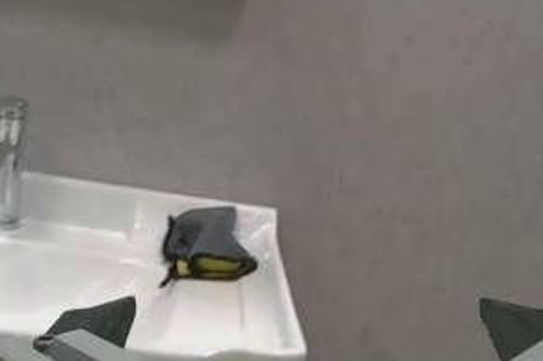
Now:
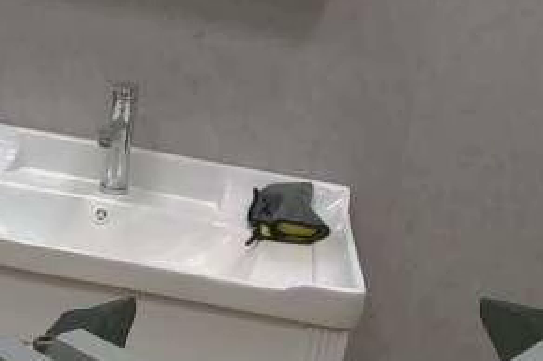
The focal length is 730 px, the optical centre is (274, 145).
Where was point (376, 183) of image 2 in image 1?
[306, 204]
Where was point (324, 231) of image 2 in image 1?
[250, 265]
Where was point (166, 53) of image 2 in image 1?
[60, 61]
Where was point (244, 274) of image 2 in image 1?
[161, 322]
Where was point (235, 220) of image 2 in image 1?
[147, 254]
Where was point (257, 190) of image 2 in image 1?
[172, 218]
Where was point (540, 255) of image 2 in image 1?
[484, 275]
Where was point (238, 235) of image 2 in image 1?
[152, 273]
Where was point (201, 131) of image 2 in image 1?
[104, 151]
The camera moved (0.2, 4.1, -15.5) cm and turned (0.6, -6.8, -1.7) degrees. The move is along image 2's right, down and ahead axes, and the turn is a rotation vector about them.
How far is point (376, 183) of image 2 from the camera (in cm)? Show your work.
In image 1: (306, 204)
Lens distortion: small
With the camera's turn undone = (306, 204) rotated by (-0.6, 6.8, 1.7) degrees = (392, 215)
Parallax in y = 215 − 183 = 32 px
Pixels from centre = 215 − 145 = 70 px
Depth = (focal length × move down − pixels from centre × move ahead) / parallax = (730 × 4.1 − 70 × (-15.5)) / 32 = (2993 − (-1085)) / 32 = 4078 / 32 = 127.4 cm
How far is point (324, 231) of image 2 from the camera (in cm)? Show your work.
In image 1: (250, 265)
Lens distortion: small
With the camera's turn undone = (250, 265) rotated by (-0.6, 6.8, 1.7) degrees = (333, 274)
Parallax in y = 274 − 231 = 43 px
Pixels from centre = 274 − 145 = 129 px
Depth = (focal length × move down − pixels from centre × move ahead) / parallax = (730 × 4.1 − 129 × (-15.5)) / 43 = (2993 − (-1999.5)) / 43 = 4992.5 / 43 = 116.1 cm
